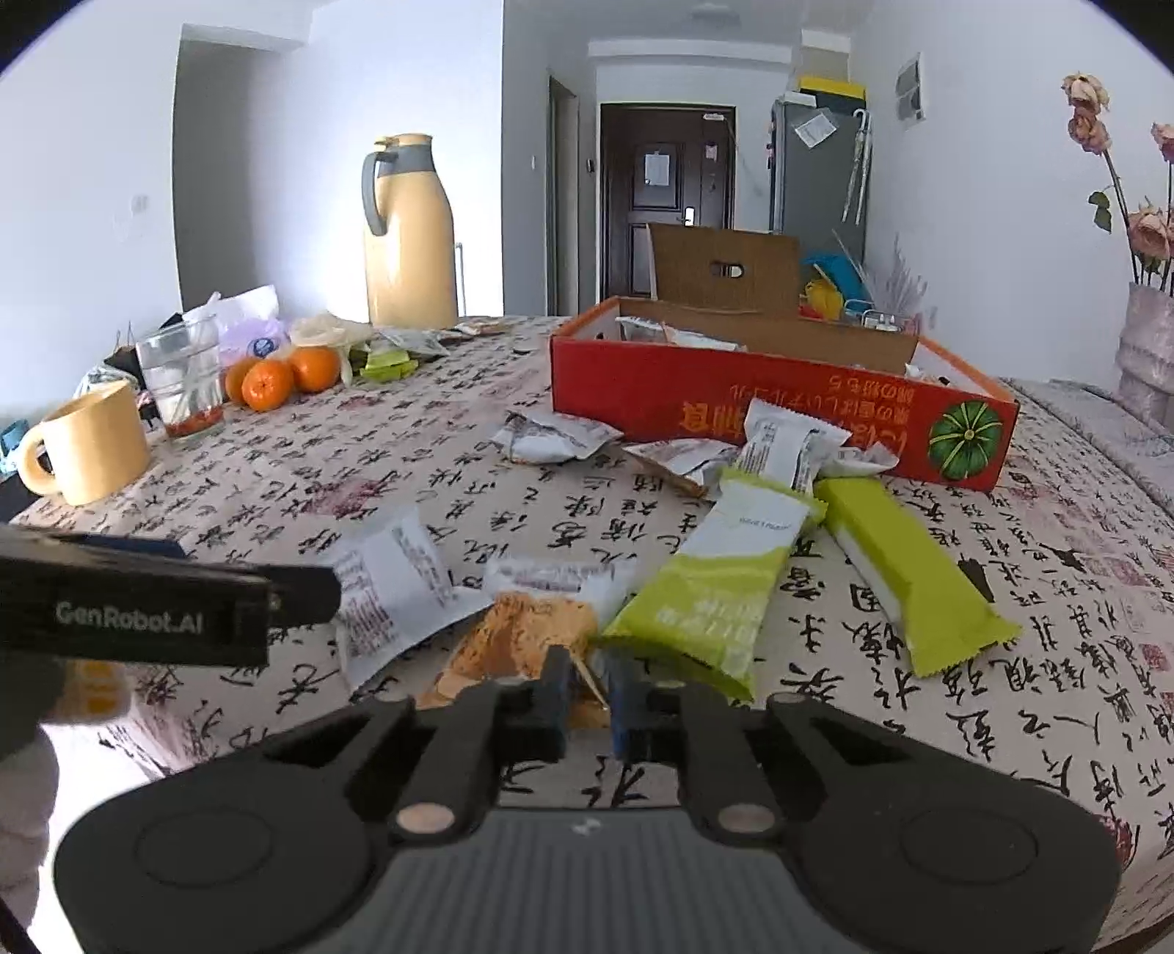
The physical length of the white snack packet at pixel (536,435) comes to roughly 0.07 m.
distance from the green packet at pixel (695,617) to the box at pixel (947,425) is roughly 0.25 m
